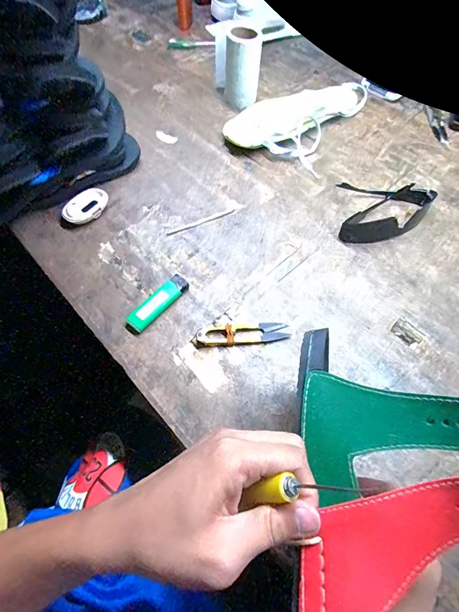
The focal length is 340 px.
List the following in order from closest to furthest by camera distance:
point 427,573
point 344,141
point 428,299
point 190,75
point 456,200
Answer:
point 427,573, point 428,299, point 456,200, point 344,141, point 190,75

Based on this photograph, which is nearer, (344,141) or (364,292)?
(364,292)

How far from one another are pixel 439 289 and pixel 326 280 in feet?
0.444

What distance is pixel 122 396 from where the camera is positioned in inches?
34.45

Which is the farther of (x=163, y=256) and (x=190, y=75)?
(x=190, y=75)

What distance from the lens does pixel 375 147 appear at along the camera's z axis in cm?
53.5

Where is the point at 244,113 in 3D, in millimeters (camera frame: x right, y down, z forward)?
(24, -305, 539)

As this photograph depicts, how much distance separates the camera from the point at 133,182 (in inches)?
19.33

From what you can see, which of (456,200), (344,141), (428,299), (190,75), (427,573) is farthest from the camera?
(190,75)

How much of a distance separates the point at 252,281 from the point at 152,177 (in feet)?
0.739

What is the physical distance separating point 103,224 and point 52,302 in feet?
1.079

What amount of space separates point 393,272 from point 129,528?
38.5 cm

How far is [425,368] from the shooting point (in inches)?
14.25

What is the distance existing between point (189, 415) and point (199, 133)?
43.5cm

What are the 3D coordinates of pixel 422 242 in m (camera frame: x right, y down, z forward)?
(0.253, -0.083, 0.445)

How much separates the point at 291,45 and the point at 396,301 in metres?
0.590

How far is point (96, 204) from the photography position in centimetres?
44.9

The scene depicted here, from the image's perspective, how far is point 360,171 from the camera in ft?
1.680

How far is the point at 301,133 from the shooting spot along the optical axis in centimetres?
52.5

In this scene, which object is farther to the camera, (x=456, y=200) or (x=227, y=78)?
(x=227, y=78)

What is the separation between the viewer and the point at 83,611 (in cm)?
32.9

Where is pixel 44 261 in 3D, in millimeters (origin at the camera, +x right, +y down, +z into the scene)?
(-227, -55, 418)

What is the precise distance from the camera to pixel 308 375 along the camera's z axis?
250 mm
